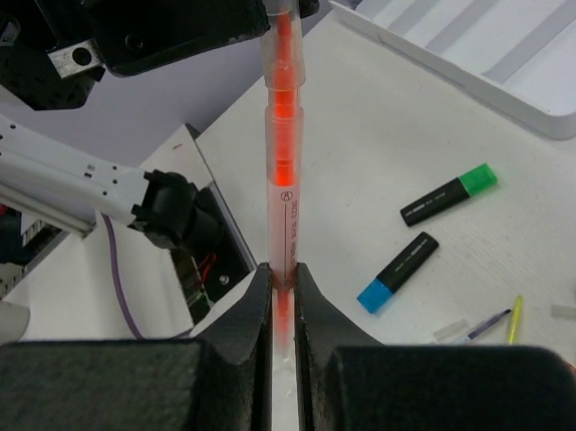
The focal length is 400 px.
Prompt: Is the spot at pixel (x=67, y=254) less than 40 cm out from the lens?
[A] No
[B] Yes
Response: [A]

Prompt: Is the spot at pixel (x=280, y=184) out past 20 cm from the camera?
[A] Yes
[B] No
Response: [B]

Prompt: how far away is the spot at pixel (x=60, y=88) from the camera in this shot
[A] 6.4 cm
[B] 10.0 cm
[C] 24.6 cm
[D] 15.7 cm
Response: [C]

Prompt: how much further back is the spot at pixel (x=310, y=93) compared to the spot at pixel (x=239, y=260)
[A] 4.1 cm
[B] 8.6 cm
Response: [B]

